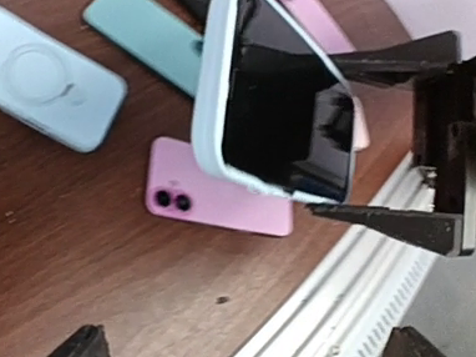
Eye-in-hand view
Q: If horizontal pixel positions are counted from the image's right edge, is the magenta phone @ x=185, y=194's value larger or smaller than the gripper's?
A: larger
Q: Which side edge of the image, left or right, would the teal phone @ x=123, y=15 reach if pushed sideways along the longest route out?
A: right
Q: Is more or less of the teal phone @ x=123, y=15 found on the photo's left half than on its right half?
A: more
